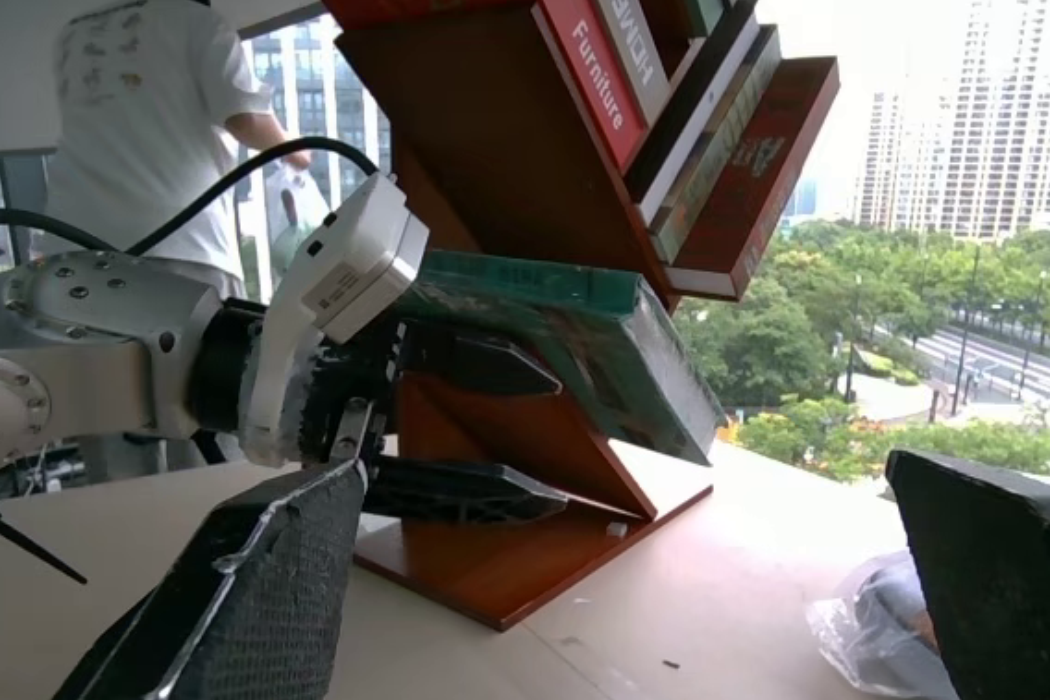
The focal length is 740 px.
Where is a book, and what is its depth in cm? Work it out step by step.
Location: (720, 255)
Edge pixels: (729, 159), (790, 193)
Apparent size = √((790 − 729)² + (193 − 159)²) = 70 px
Actual size ≈ 4.7 cm
Depth = focal length × actual size / apparent size = 740 × 4.7 / 70 = 49.7 cm
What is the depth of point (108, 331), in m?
0.257
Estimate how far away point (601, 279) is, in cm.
33.1
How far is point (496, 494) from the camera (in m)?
0.253
